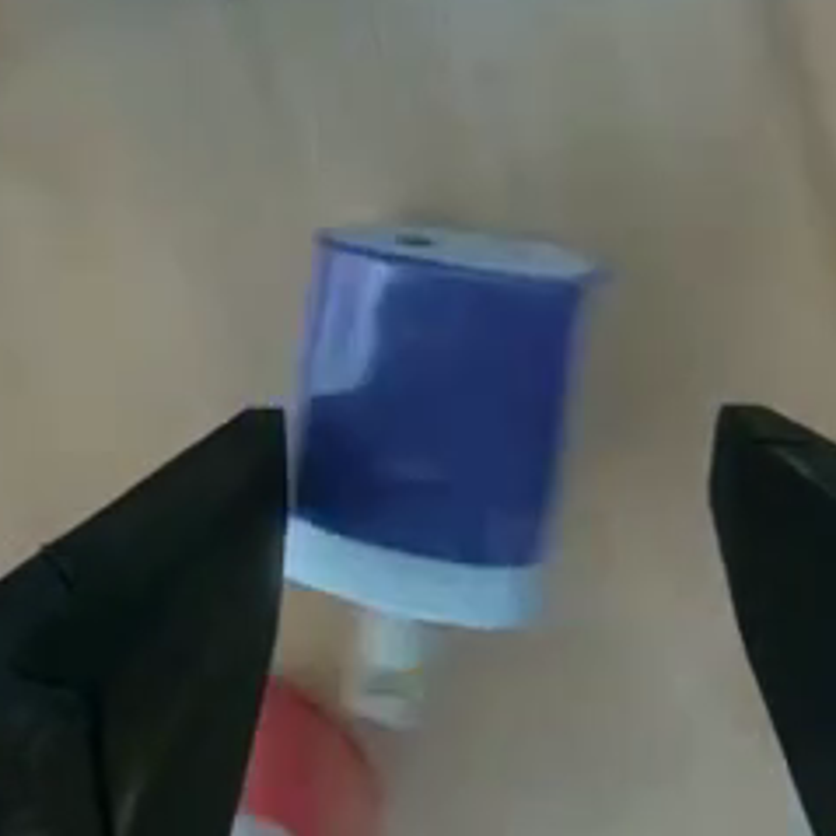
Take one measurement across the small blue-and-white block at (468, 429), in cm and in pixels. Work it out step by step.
Real size ≈ 2.7 cm
Edges: (297, 402), (562, 445)
Size in the image = √((562 − 297)² + (445 − 402)²) = 268 px
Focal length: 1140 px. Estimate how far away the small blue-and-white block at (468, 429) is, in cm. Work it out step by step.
Distance = focal length × real size ÷ size in the image = 1140 × 2.7 ÷ 268 = 11.5 cm
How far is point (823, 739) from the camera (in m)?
0.085
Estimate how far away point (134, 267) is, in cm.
13.1
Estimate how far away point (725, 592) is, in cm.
14.1
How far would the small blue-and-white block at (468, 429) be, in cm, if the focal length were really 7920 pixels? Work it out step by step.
Distance = focal length × real size ÷ size in the image = 7920 × 2.7 ÷ 268 = 79.8 cm
